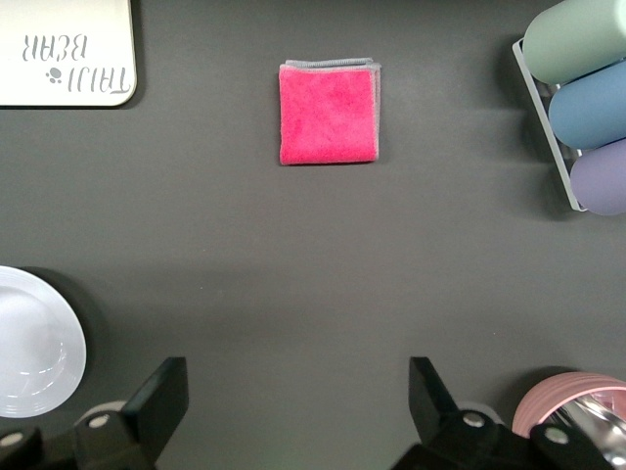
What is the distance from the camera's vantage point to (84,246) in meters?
0.51

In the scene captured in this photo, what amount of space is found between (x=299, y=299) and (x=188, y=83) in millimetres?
313

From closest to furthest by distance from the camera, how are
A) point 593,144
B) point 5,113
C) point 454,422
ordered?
point 454,422, point 593,144, point 5,113

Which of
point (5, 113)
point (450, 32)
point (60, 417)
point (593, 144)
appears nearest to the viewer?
point (593, 144)

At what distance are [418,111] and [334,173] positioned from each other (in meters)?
0.13

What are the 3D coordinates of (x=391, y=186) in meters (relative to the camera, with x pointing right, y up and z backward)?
(0.098, 0.064, -0.489)

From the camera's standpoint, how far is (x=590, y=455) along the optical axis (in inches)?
3.49

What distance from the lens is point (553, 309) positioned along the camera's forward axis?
0.51 meters

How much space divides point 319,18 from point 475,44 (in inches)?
7.59

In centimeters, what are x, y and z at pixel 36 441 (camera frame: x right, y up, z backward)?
(-7.4, -5.4, -9.9)

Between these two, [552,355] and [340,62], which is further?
[552,355]

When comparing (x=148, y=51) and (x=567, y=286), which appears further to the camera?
(x=567, y=286)

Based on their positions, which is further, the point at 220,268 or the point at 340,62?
the point at 220,268

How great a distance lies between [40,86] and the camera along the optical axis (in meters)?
0.48

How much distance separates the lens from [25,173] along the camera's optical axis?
0.50 metres

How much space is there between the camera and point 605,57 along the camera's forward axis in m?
0.35

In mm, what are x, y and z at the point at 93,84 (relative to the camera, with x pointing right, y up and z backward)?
(-281, 191, -473)

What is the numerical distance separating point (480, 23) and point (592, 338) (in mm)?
441

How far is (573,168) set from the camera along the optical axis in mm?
426

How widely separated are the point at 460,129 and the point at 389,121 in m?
0.09

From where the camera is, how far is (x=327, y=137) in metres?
0.46

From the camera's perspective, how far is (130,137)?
0.49 metres

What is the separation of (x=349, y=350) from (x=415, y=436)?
16.5 cm
